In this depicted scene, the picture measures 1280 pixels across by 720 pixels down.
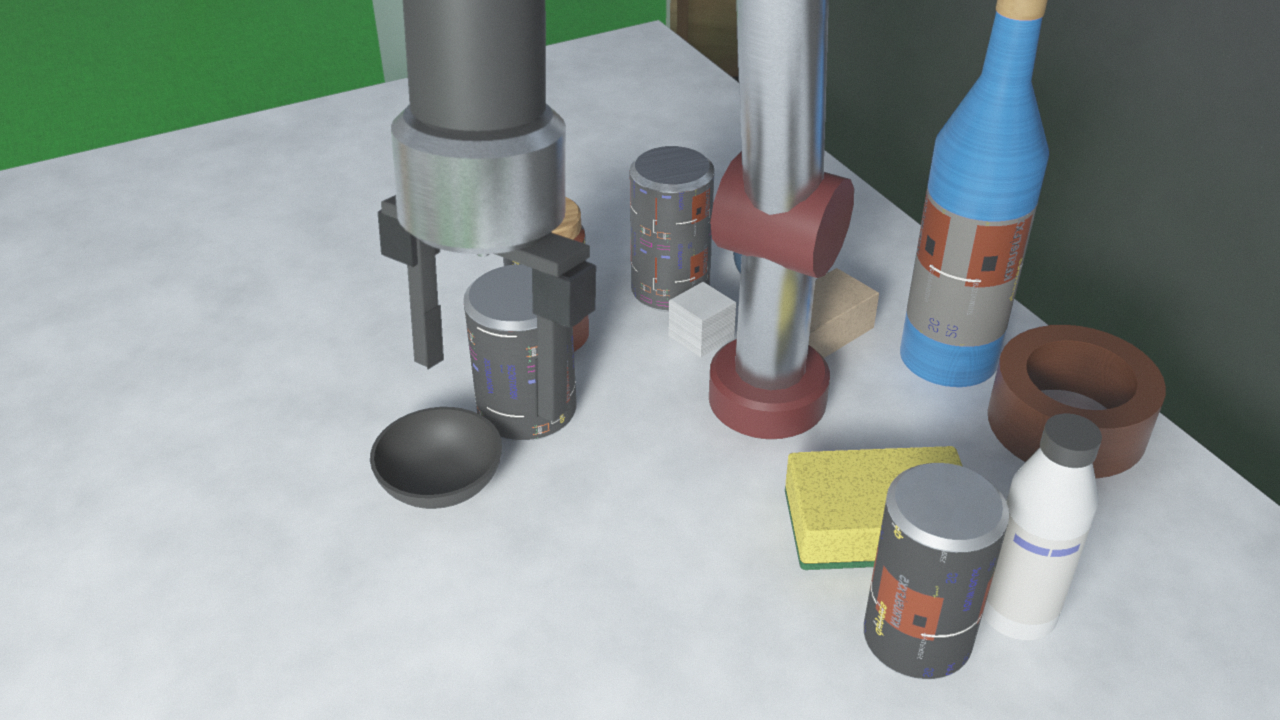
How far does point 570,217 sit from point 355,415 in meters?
0.217

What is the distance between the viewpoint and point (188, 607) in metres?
0.758

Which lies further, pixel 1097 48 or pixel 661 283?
pixel 1097 48

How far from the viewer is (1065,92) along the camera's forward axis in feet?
3.915

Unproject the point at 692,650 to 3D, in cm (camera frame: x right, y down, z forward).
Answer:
(3.2, 17.6, 73.1)

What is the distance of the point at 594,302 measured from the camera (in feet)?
1.576

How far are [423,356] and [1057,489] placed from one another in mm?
358

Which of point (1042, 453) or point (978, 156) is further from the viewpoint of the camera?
point (978, 156)

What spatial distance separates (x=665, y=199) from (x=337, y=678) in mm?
420

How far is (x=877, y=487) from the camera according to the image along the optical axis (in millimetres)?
785

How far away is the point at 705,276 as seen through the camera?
0.981 m

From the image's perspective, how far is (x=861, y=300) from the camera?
3.087ft

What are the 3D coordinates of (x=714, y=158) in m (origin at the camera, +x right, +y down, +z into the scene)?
(0.073, -0.197, 1.180)

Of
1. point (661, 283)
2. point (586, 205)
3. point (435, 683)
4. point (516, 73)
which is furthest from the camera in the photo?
point (586, 205)

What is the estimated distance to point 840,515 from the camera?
767 millimetres

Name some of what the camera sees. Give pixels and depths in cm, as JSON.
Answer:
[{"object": "can", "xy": [933, 569], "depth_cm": 64.9}]

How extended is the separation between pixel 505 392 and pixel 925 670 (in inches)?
13.15

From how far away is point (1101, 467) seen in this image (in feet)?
2.738
